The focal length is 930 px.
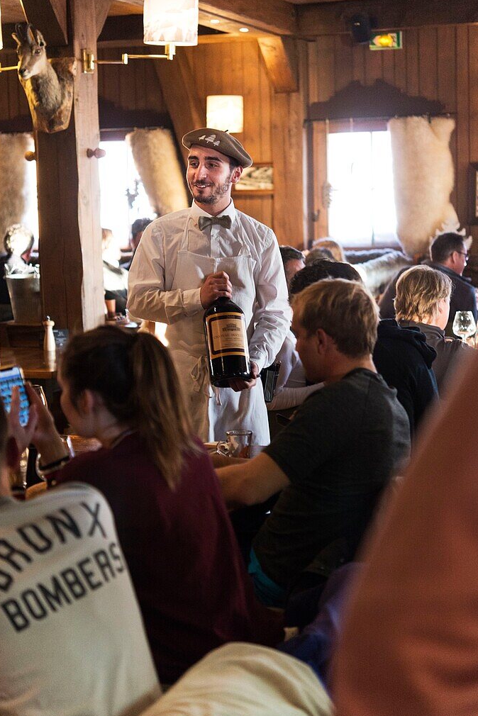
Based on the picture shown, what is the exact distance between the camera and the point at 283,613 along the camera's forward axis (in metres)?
2.06

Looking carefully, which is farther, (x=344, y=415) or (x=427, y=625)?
(x=344, y=415)

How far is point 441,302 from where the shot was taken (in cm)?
384

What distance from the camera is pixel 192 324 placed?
135 inches

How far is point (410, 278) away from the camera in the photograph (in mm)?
3863

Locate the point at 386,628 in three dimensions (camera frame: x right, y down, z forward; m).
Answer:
(0.07, 0.12, 0.42)

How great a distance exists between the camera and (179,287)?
3.46 metres

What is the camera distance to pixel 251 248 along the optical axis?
3.52 metres

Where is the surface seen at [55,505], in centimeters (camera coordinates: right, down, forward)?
(-28, 22, 141)

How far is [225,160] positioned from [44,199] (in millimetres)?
2198

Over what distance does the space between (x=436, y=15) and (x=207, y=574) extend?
706cm

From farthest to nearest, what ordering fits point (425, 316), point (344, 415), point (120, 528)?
1. point (425, 316)
2. point (344, 415)
3. point (120, 528)

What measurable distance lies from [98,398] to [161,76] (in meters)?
8.05

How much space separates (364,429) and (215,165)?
1.61 m

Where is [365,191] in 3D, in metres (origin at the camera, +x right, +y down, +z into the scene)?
(1.27, -1.68, 9.36)

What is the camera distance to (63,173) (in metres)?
5.28

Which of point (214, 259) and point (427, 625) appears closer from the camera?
point (427, 625)

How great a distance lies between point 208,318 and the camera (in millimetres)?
3044

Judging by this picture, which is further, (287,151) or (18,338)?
(287,151)

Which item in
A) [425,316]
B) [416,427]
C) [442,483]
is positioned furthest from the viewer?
[425,316]

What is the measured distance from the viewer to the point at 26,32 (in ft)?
15.2

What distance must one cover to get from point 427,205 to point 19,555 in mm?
8044

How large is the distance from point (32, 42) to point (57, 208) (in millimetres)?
992
